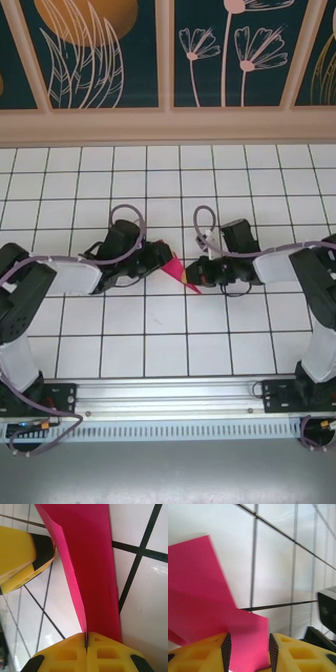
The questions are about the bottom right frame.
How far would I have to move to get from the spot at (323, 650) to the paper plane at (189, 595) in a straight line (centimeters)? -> 8.7 centimeters.
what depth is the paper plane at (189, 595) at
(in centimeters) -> 9.5 centimeters.
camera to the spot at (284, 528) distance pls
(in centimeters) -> 19.5 centimeters.
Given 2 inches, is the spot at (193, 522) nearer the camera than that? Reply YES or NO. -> NO.
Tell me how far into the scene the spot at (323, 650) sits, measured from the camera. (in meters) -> 0.068 meters.
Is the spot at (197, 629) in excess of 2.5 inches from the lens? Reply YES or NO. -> YES.
